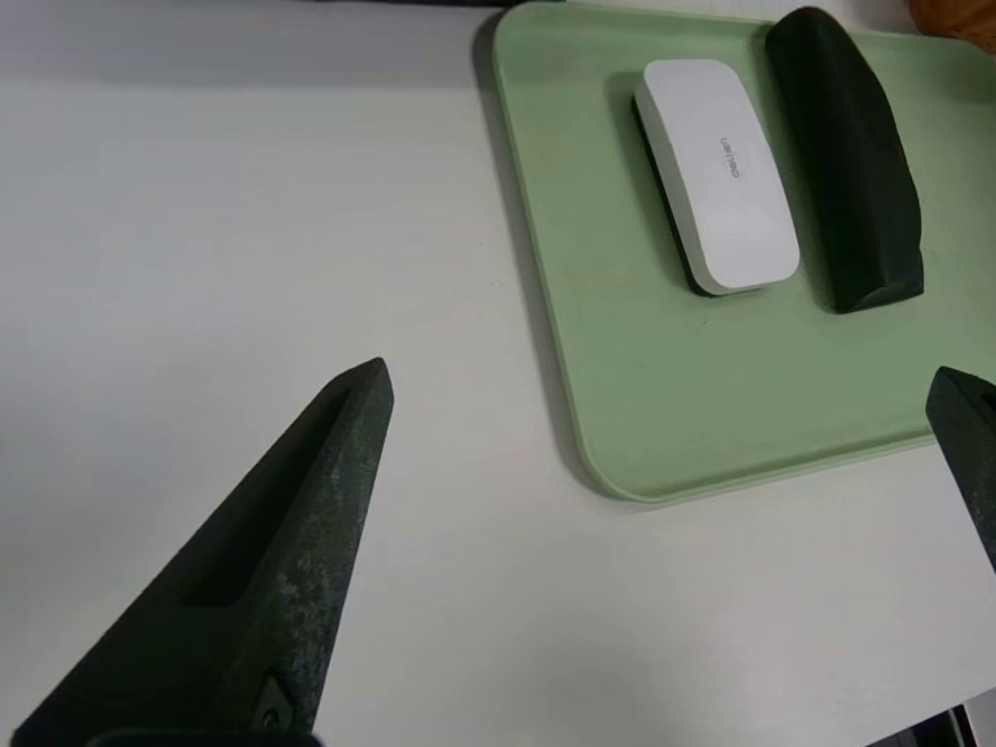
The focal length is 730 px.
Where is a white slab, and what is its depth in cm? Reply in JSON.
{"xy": [719, 174], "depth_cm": 36.6}
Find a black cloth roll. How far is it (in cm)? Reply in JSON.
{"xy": [848, 158], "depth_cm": 40.1}
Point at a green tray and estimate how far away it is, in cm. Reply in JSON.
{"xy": [782, 393], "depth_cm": 38.9}
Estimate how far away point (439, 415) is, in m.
0.319
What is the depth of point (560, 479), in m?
0.333
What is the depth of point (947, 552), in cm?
40.9
